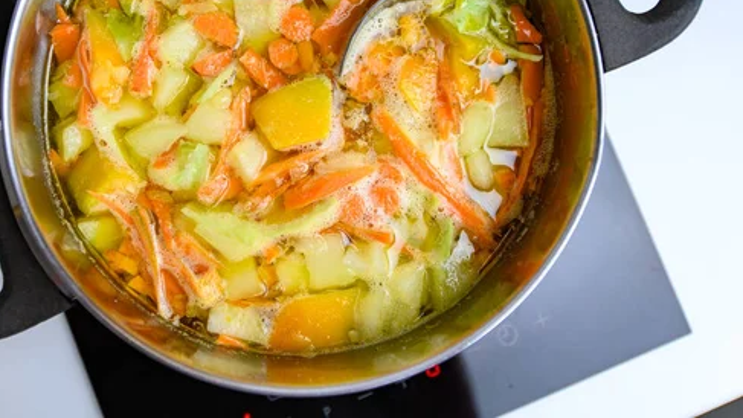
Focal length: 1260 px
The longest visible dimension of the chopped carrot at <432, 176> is seven centimetres.
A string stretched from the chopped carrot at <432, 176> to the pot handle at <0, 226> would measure seventeen centimetres.
